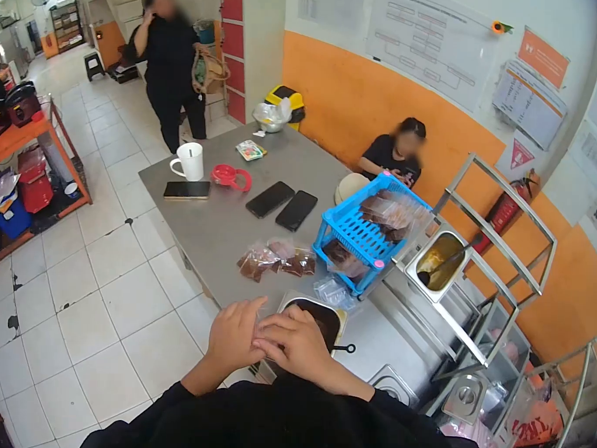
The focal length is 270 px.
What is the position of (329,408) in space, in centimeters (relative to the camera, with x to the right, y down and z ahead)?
(7.2, 33.4, 40.7)

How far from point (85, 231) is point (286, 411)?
1.864 meters

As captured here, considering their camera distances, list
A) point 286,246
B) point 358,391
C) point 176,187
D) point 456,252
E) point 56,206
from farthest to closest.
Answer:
point 56,206
point 176,187
point 286,246
point 456,252
point 358,391

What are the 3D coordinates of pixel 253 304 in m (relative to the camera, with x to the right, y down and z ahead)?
(-0.065, 0.121, 0.384)

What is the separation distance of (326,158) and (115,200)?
1.616 meters

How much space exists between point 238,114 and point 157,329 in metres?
1.987

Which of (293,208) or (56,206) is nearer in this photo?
(293,208)

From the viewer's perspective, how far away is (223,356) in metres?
0.359

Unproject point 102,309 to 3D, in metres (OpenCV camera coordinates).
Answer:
(-1.136, 0.532, 1.222)

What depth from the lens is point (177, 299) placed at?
1.378 meters

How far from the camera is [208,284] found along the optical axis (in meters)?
0.704

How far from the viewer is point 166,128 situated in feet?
5.934

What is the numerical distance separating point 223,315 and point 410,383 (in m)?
0.566

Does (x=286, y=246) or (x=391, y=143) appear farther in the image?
(x=391, y=143)

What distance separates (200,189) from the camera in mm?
936

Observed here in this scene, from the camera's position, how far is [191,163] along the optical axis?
0.837 metres

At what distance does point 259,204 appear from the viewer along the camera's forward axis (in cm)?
88.3

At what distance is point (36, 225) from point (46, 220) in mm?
97

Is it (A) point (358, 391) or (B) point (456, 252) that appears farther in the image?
(B) point (456, 252)

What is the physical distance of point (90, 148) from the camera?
6.673 ft

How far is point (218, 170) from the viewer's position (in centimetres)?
90.1

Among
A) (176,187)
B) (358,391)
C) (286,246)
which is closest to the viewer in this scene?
(358,391)

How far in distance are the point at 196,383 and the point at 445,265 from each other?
0.609 meters
